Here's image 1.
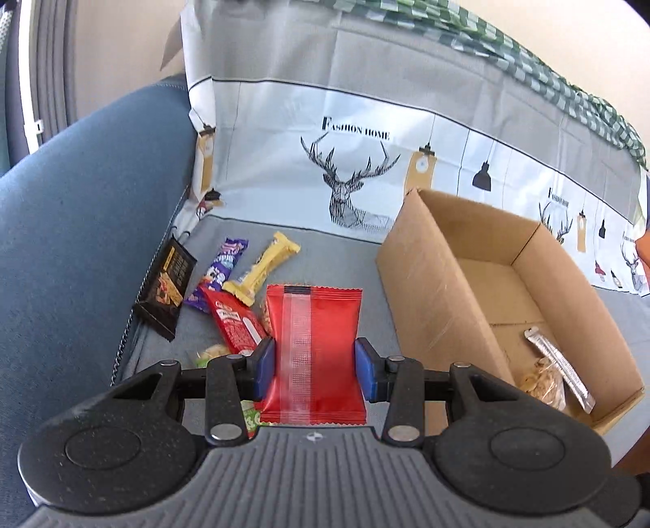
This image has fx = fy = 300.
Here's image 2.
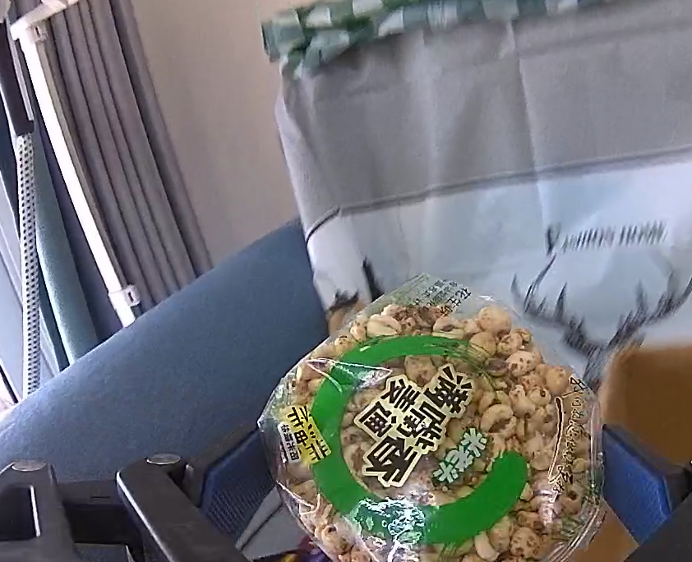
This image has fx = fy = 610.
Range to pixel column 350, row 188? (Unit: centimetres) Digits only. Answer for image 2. 67.1
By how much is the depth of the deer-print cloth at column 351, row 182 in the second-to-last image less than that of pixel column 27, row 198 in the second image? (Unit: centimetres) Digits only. 22.2
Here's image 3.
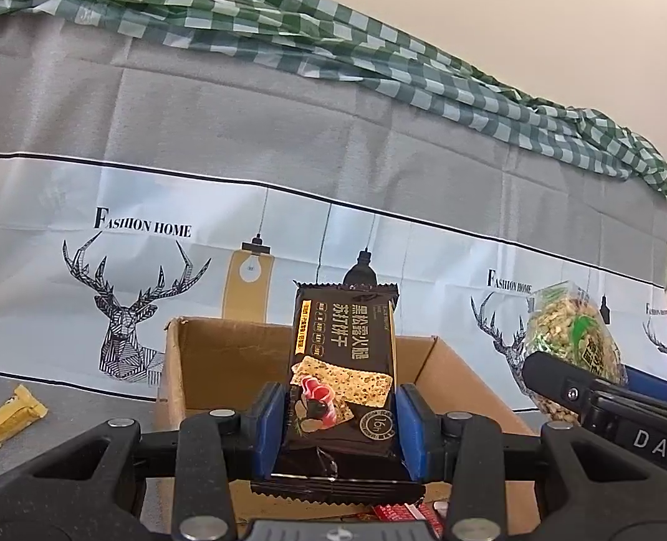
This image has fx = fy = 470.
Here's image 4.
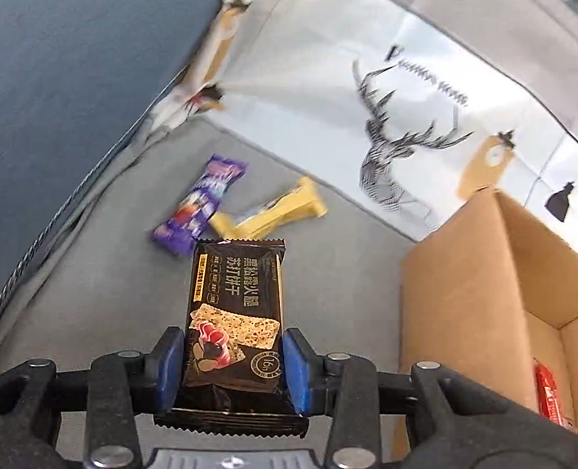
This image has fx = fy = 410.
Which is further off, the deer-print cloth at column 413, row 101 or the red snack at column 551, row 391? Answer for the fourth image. deer-print cloth
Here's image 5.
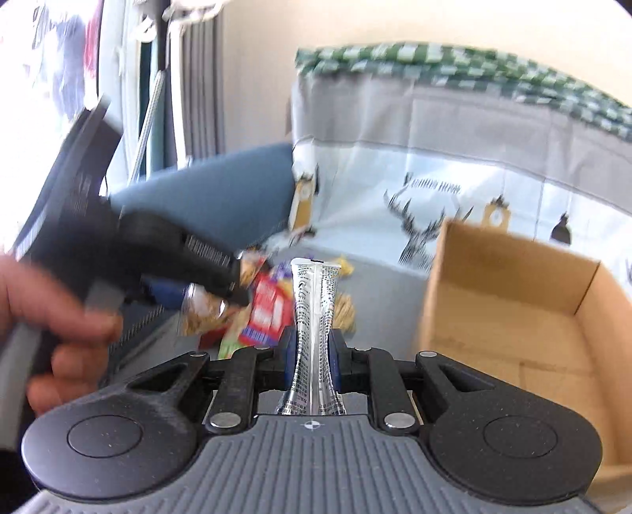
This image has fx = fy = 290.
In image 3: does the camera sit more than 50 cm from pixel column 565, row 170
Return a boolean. True
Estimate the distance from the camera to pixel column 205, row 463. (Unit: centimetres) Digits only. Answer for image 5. 4.2
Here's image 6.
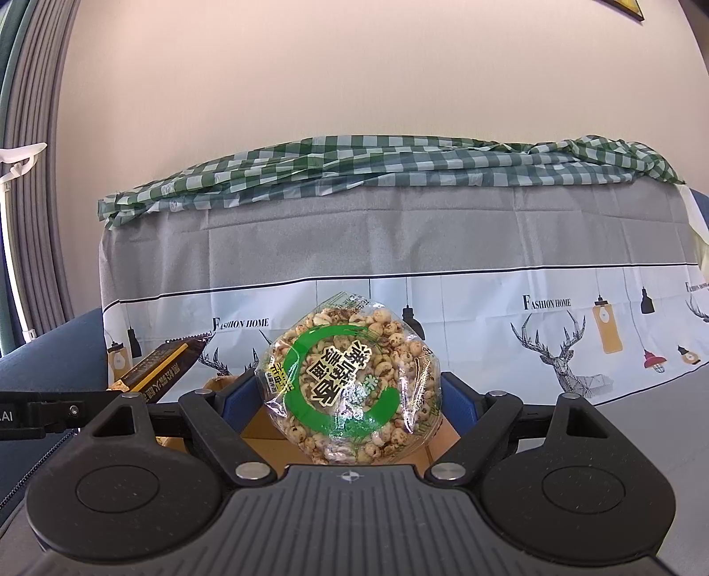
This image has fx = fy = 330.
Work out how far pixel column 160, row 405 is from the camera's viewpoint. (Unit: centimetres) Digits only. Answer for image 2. 45.8
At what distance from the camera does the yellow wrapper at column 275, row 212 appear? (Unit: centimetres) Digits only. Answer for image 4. 34.1
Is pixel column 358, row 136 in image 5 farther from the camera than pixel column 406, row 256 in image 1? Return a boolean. True
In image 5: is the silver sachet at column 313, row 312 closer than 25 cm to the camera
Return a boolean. True
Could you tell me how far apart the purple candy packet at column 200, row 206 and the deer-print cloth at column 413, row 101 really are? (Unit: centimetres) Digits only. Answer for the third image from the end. 32.6
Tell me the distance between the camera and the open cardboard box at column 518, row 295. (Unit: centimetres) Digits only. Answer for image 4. 25.0
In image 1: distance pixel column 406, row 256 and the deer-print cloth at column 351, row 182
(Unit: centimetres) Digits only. 24.3
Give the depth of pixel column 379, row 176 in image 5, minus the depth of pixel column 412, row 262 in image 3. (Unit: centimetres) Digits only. -9.6
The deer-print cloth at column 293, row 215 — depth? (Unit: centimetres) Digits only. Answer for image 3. 61.7
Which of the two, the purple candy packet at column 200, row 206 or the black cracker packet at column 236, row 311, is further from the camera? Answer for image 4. purple candy packet
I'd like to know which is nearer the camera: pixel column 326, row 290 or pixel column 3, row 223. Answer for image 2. pixel column 326, row 290
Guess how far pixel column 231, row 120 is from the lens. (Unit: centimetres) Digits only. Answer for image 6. 72.2
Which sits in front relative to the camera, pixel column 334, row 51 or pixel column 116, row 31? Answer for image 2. pixel column 334, row 51
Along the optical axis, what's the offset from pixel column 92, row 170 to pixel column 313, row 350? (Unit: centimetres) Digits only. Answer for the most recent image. -60.3
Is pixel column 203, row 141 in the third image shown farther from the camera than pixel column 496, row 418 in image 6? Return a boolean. True
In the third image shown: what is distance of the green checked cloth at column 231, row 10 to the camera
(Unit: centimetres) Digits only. 51.0
